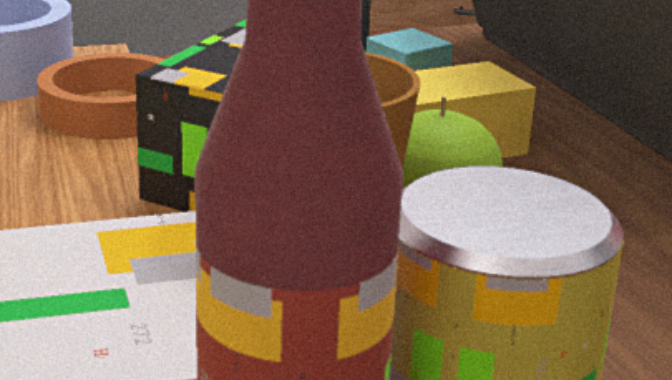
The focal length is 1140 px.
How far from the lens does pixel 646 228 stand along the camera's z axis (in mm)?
619

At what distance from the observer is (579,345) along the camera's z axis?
36.7 centimetres

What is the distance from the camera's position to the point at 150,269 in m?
0.512

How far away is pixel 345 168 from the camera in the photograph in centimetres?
30.8

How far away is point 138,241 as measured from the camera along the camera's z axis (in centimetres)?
53.6

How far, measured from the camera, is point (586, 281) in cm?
35.7

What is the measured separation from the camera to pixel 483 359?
36.2cm

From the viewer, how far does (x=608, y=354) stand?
1.669 ft
